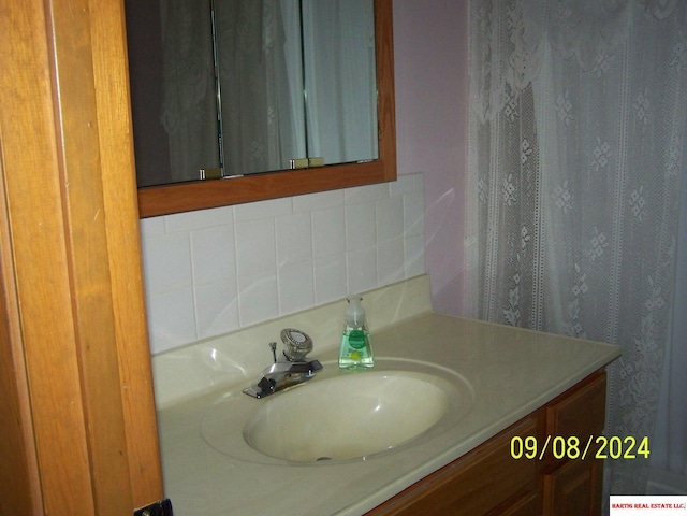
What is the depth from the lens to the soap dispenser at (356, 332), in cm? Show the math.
Edges: (354, 295), (356, 367)
Physical span parallel to the image plane: about 15.1 cm
Span in pixels = sqrt((356 - 354)^2 + (367 - 295)^2) = 72 px
Focal length: about 720 px
Depth = focal length * physical span / span in pixels = 720 * 15.1 / 72 = 151.0 cm
